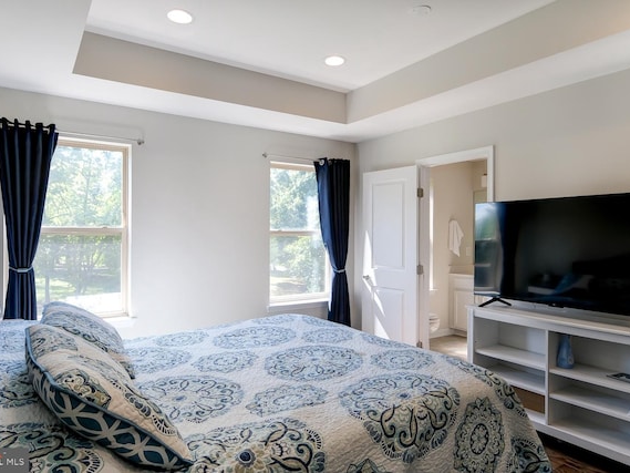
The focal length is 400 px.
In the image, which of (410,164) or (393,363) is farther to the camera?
(410,164)

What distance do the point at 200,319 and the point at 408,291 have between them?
200 centimetres

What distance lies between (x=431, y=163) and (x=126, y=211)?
9.22 feet

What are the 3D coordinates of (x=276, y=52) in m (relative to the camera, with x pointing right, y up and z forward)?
(-0.29, 1.39, 3.06)

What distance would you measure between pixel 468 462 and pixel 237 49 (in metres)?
2.92

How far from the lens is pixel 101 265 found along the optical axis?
3369mm

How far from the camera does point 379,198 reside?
14.2 feet

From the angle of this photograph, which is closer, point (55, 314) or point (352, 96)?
point (55, 314)

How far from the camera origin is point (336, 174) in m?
4.48

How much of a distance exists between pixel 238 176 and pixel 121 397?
3.07 meters

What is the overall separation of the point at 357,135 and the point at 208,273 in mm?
2127

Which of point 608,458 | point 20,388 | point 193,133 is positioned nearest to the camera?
point 20,388

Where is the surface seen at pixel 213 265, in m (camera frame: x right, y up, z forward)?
(-0.97, -0.27, 3.81)

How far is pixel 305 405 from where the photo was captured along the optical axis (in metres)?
1.44

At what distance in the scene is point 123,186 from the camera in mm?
3445

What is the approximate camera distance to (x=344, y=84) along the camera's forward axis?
373 cm

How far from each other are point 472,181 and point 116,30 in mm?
4631

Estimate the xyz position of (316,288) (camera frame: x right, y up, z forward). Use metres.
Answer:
(0.01, -0.60, 4.65)

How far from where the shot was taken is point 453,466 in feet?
4.97

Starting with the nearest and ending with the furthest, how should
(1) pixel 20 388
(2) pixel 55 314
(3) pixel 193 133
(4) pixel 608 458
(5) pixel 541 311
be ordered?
(1) pixel 20 388 < (2) pixel 55 314 < (4) pixel 608 458 < (5) pixel 541 311 < (3) pixel 193 133

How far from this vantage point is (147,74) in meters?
2.92

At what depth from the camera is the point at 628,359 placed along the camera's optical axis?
256 cm

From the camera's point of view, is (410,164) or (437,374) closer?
(437,374)
